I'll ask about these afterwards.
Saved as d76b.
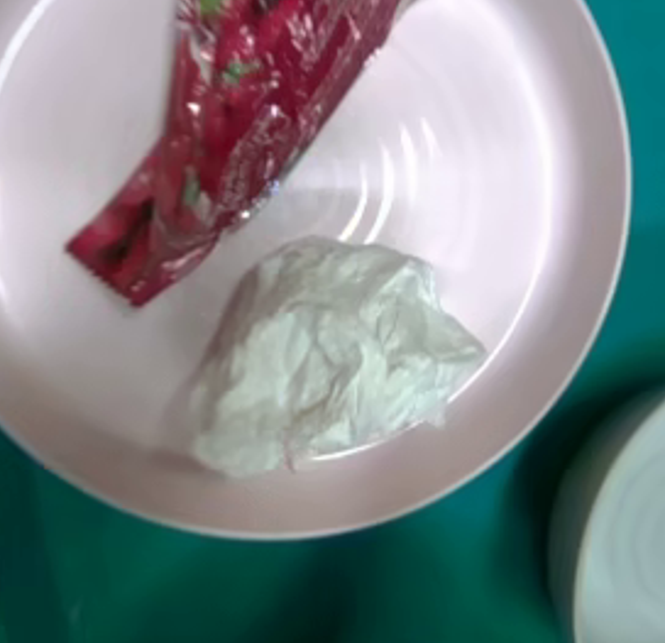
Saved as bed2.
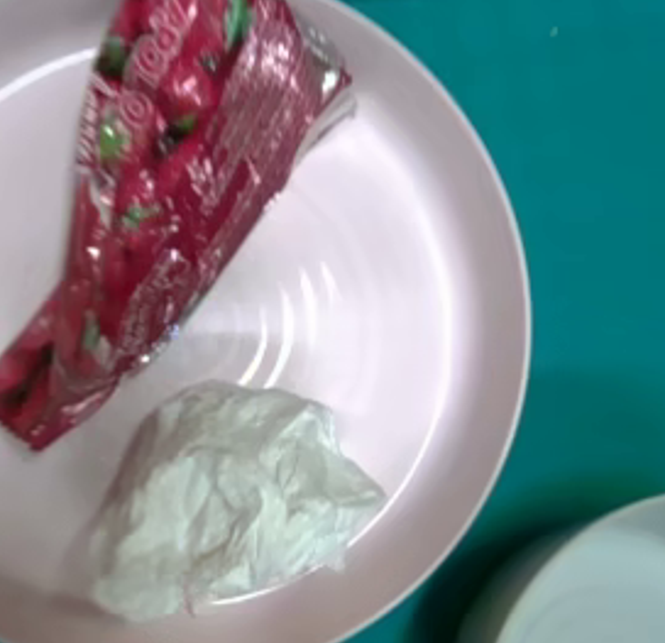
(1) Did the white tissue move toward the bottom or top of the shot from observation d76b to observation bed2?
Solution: bottom
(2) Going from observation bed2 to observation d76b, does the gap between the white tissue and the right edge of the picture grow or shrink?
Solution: shrink
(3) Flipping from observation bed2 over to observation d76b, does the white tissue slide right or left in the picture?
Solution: right
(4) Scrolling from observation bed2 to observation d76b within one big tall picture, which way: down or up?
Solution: down
